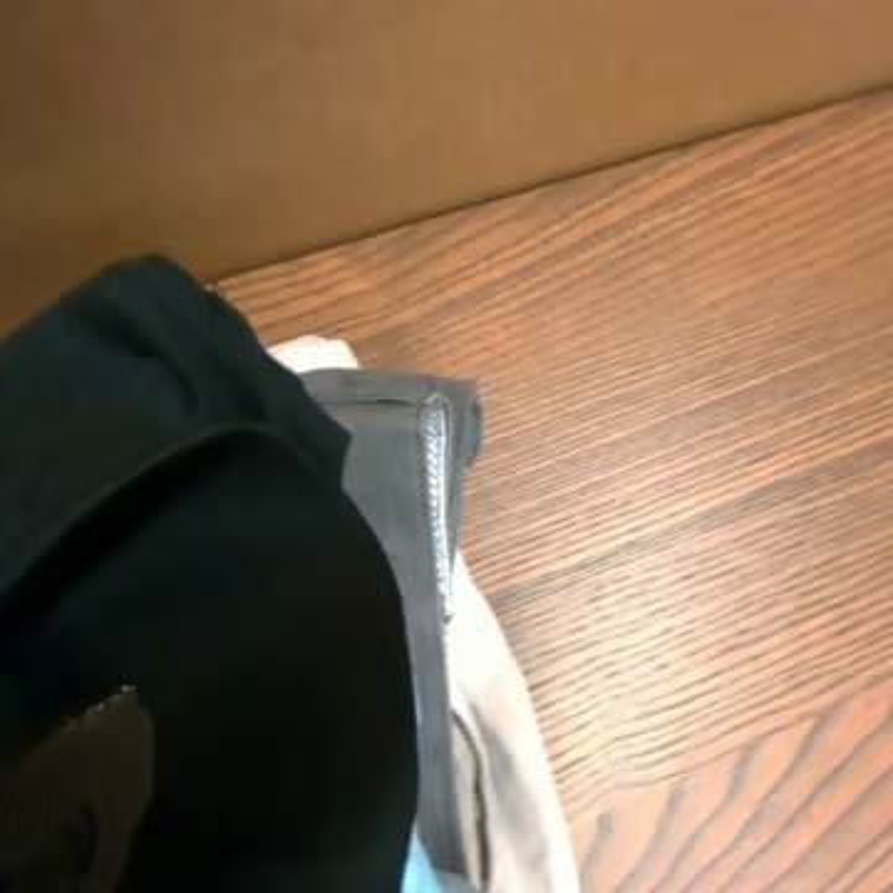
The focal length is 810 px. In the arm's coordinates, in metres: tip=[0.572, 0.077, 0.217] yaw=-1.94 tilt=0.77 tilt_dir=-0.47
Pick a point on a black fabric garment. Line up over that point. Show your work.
Black fabric garment: pixel (53, 524)
Where the gripper would land: (479, 712)
Gap right in the picture ≈ -0.066 m
Gap up in the picture ≈ 0.027 m
Picture right, in the arm's axes = (cos(yaw), sin(yaw)) = (cos(-1.94), sin(-1.94)) = (-0.361, -0.933)
Picture up, in the arm's axes = (-sin(yaw), cos(yaw)) = (0.933, -0.361)
Move = gap right × picture right + gap up × picture up = -0.066 × (-0.361, -0.933) + 0.027 × (0.933, -0.361) = (0.049, 0.052) m
Target = tip + move = (0.572, 0.077) + (0.049, 0.052) = (0.621, 0.129) m
Length of the move = √(0.049² + 0.052²) = 0.071 m
Lined up before the move (within 0.02 m)? 0.071 ≥ 0.02, so no
